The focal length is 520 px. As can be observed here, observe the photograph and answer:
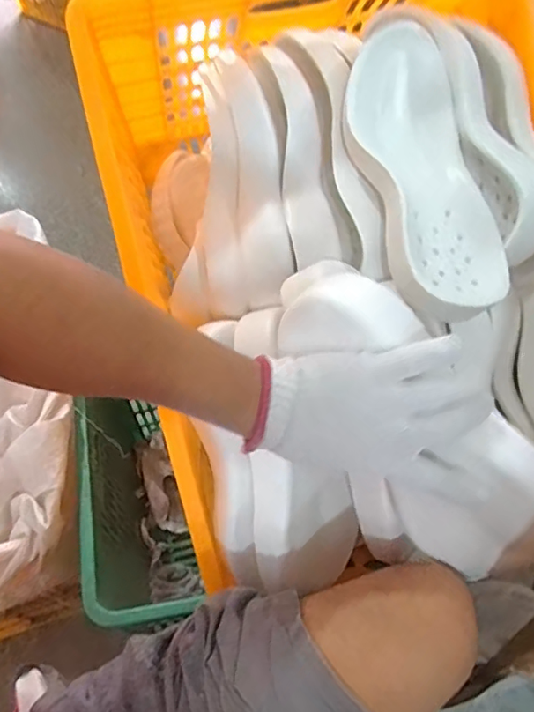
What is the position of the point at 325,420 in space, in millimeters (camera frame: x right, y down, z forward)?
(43, 48, 380)

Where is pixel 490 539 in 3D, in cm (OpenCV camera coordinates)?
(18.6, 15.3, 43.1)

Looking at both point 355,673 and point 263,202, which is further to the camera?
point 263,202

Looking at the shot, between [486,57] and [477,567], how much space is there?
52.3cm

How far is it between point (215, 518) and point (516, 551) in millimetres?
291

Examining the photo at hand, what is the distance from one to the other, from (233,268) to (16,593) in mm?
521

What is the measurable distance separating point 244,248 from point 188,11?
241mm

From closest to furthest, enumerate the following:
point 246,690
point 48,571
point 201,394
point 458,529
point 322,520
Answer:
1. point 201,394
2. point 246,690
3. point 458,529
4. point 322,520
5. point 48,571

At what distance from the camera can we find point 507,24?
560 mm

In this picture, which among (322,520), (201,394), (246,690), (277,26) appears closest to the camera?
(201,394)

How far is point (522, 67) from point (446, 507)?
47.3cm

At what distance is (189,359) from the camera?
331 mm

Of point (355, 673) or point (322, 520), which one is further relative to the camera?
point (322, 520)

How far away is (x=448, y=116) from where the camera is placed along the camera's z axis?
1.827 ft

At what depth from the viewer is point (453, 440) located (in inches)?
14.77

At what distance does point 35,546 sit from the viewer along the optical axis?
0.666 metres

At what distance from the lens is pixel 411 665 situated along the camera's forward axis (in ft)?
1.267

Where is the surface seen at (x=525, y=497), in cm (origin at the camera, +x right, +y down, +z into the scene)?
(19.4, 10.6, 38.9)

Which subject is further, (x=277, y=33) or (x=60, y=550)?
(x=60, y=550)

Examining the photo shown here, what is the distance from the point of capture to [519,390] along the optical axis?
0.570 metres

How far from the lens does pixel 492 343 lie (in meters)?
0.552

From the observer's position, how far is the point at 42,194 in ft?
5.968

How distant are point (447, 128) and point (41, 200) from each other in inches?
64.34
